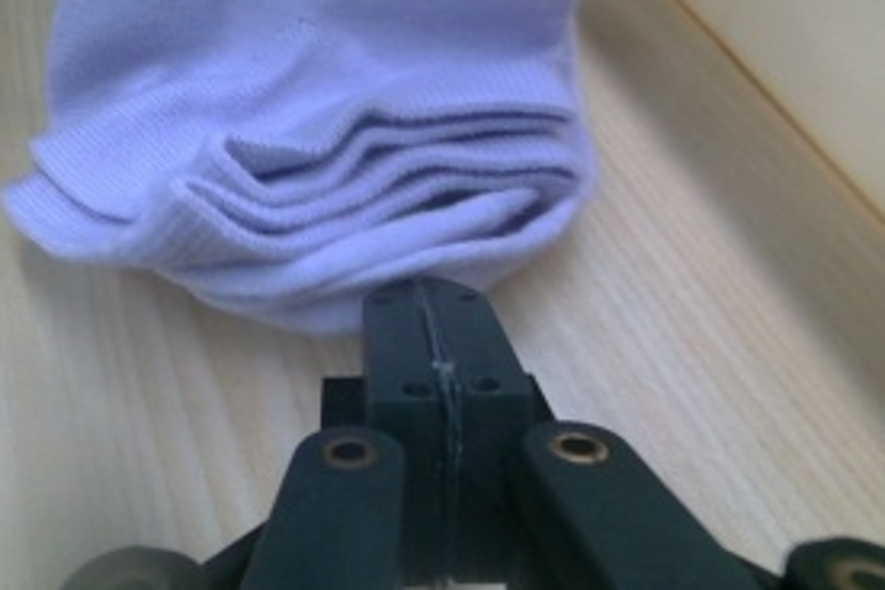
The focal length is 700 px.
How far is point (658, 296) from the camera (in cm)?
12.7
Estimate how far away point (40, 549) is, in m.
0.112
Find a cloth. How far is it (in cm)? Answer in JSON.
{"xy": [315, 142], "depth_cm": 9.5}
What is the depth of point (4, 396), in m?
0.125
